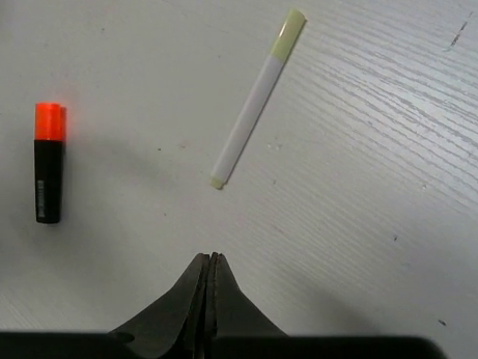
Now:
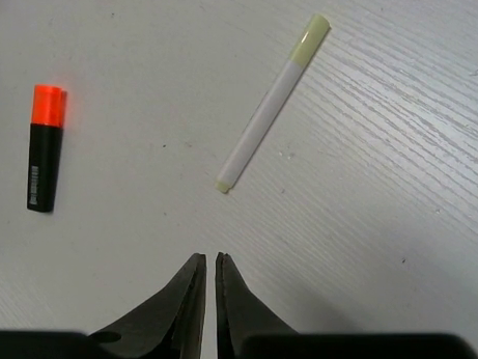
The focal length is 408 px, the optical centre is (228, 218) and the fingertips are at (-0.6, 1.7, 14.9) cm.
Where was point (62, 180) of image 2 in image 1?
[67, 191]
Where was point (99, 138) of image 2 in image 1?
[98, 148]
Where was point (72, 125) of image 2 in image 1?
[72, 137]
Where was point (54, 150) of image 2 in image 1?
[57, 164]
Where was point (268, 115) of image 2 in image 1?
[253, 110]
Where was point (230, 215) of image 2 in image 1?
[226, 209]
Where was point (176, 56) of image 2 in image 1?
[164, 63]
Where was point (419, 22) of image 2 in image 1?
[390, 5]
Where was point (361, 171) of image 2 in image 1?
[347, 155]
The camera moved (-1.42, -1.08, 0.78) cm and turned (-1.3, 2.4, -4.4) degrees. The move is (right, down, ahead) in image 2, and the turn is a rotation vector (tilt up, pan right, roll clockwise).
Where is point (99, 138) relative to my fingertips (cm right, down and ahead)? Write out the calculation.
Match in image 1: (98, 148)
Lens distortion: small
Corrected for the turn = (98, 148) rotated by (1.3, -2.4, 4.4) degrees = (85, 127)
Parallax in x = 85 - 99 = -14 px
Pixels from centre = 85 - 228 = -143 px
Depth = (focal length × move right - pixels from centre × move ahead) / parallax = (408 × (-1.42) - (-143) × 0.78) / (-14) = (-579.36 - (-111.54)) / (-14) = -467.82 / (-14) = 33.4 cm
Right of the camera = (x - centre x) × depth / focal length = (99 - 228) × 33.4 / 408 = -10.6 cm
Down from the camera = (y - centre y) × depth / focal length = (138 - 218) × 33.4 / 408 = -6.5 cm
Offset = (right, down, depth) - fingertips = (-10.6, -6.5, 33.4) - (-0.6, 1.7, 14.9) = (-10.0, -8.2, 18.5) cm
Between the fingers? no
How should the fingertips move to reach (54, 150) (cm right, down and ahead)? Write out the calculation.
Match in image 1: (57, 164)
Lens distortion: small
Corrected for the turn = (57, 164) rotated by (1.3, -2.4, 4.4) degrees = (41, 140)
Parallax in x = 41 - 54 = -13 px
Pixels from centre = 41 - 228 = -187 px
Depth = (focal length × move right - pixels from centre × move ahead) / parallax = (408 × (-1.42) - (-187) × 0.78) / (-13) = (-579.36 - (-145.86)) / (-13) = -433.5 / (-13) = 33.3 cm
Right of the camera = (x - centre x) × depth / focal length = (54 - 228) × 33.3 / 408 = -14.2 cm
Down from the camera = (y - centre y) × depth / focal length = (150 - 218) × 33.3 / 408 = -5.5 cm
Offset = (right, down, depth) - fingertips = (-14.2, -5.5, 33.3) - (-0.6, 1.7, 14.9) = (-13.6, -7.2, 18.4) cm
Between the fingers? no
